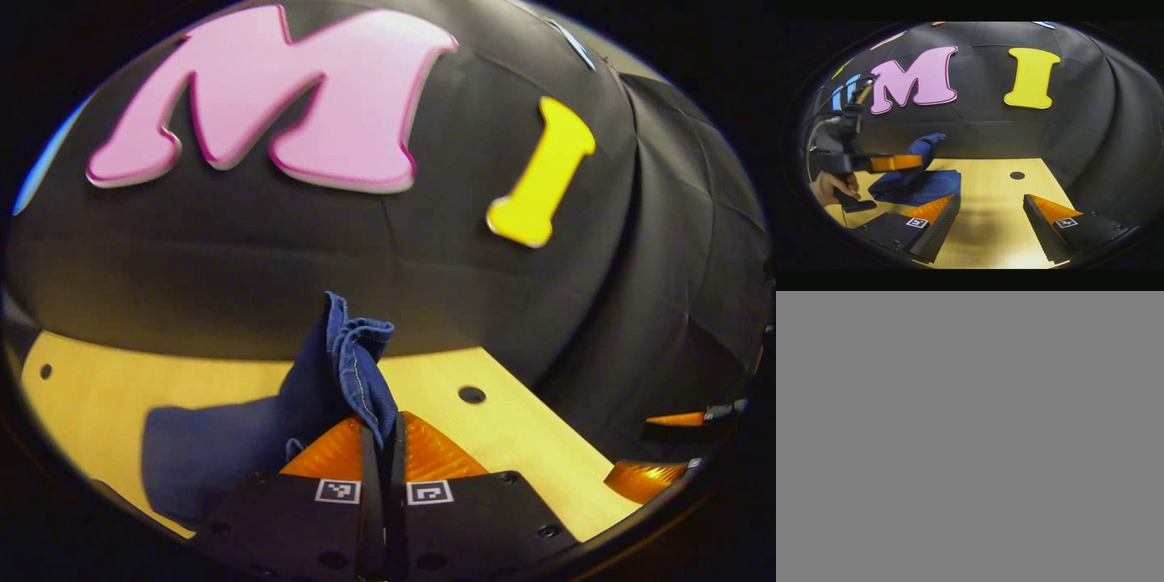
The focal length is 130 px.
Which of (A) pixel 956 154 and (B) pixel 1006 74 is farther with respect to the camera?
(A) pixel 956 154

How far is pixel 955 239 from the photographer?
237 millimetres

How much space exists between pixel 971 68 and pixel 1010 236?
0.527 meters

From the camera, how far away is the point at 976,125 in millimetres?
445

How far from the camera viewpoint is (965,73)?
0.339 metres

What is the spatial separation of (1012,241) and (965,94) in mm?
477

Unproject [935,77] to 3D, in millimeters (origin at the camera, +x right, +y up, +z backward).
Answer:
(-120, 242, -351)

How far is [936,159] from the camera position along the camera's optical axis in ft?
1.997

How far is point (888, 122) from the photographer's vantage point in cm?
46.6

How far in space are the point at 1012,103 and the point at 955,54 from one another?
0.860 feet

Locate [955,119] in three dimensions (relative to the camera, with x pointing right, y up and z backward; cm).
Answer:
(-5.1, 10.0, -43.9)

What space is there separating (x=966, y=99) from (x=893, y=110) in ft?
0.970

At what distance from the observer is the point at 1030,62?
0.925 feet

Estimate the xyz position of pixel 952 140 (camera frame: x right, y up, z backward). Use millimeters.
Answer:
(-71, 24, -504)

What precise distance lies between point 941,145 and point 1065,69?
574mm

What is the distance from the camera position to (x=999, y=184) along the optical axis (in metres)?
0.416

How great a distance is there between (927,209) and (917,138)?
0.448 metres

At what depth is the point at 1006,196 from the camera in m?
0.359

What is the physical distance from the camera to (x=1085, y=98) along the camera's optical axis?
29.5 cm

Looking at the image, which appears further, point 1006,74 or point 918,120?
point 918,120
